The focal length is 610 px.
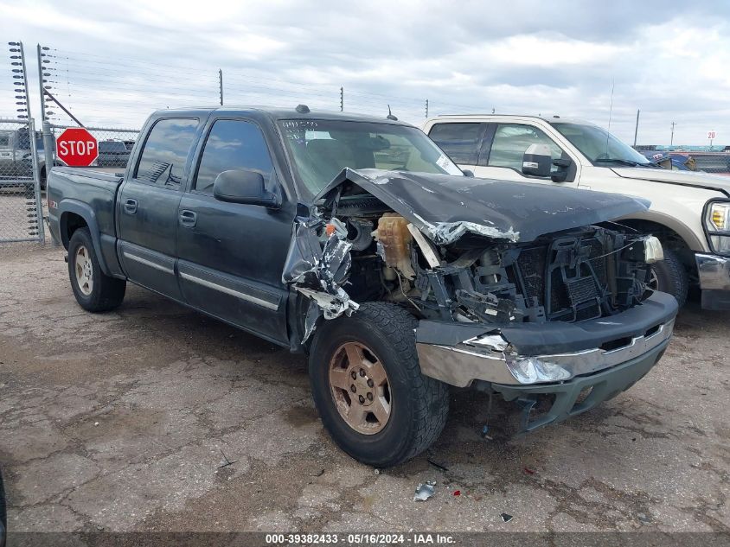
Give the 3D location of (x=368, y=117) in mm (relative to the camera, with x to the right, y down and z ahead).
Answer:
(29, -1154, 4519)

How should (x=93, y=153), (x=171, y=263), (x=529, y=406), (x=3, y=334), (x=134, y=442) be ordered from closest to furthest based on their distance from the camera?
(x=529, y=406), (x=134, y=442), (x=171, y=263), (x=3, y=334), (x=93, y=153)

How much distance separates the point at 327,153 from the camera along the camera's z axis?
392cm

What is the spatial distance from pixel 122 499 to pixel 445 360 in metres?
1.64

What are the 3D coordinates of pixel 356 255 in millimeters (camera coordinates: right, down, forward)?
(-44, -96, 3230)

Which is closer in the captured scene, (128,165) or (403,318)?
(403,318)

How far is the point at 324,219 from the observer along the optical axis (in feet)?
10.6

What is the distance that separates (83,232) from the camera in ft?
18.6

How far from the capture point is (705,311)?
6.20 meters

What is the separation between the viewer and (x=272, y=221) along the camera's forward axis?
3.56m

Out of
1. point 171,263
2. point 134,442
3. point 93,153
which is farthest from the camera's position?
point 93,153

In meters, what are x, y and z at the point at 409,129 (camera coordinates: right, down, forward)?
(0.35, -1.12, 4.73)

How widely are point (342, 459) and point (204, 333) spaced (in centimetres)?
246

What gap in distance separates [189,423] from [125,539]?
1076 millimetres

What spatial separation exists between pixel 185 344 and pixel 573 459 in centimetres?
315

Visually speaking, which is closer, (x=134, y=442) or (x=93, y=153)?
(x=134, y=442)

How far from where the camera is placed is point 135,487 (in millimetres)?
2937

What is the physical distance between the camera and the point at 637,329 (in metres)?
2.93

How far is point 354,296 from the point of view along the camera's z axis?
3291 mm

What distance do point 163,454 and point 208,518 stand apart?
0.66 metres

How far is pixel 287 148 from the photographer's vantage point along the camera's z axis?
376cm

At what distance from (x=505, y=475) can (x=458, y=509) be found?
421 mm
